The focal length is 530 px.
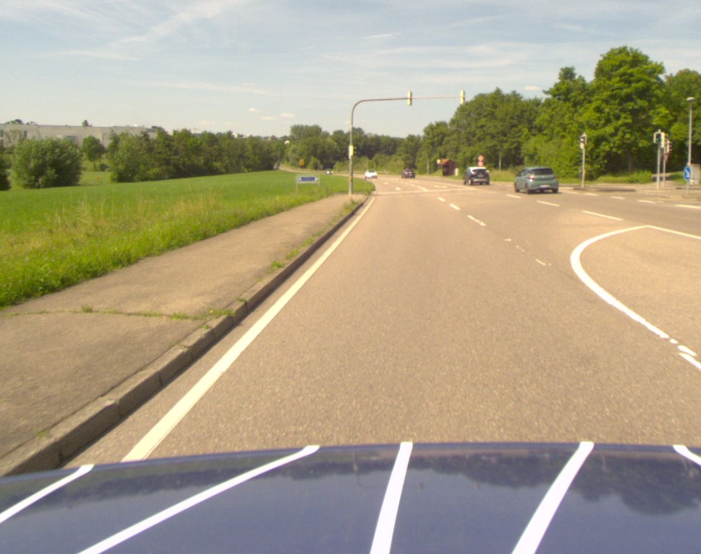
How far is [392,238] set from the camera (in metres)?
13.0

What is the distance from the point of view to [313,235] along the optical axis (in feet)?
42.4

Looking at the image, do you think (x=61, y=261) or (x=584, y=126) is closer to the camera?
(x=61, y=261)

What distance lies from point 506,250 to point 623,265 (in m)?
2.58

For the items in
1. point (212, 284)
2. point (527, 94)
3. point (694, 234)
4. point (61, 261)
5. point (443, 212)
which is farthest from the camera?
point (527, 94)

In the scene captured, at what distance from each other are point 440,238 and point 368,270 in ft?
12.8

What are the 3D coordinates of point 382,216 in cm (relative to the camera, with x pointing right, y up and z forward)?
(123, 219, 1893)

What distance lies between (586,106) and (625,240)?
4788cm

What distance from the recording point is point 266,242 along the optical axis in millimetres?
11755

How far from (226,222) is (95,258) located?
5313mm

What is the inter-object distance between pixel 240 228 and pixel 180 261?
4.60 metres

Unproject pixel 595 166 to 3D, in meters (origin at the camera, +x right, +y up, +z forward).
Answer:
(23.87, 10.41, 48.17)

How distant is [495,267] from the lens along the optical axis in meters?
8.81

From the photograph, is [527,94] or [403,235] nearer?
[403,235]

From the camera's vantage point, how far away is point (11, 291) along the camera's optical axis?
6.61 metres

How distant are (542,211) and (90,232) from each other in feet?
44.3

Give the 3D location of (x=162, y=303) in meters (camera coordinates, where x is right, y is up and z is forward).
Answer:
(-2.17, -0.26, 6.79)

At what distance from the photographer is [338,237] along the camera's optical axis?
13.5 metres

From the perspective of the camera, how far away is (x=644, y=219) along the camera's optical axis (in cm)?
1432

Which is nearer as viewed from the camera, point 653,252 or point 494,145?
point 653,252

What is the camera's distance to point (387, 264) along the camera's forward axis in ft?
31.3

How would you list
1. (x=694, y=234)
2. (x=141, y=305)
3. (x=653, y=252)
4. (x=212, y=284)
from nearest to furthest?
1. (x=141, y=305)
2. (x=212, y=284)
3. (x=653, y=252)
4. (x=694, y=234)

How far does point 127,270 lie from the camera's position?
8.74m
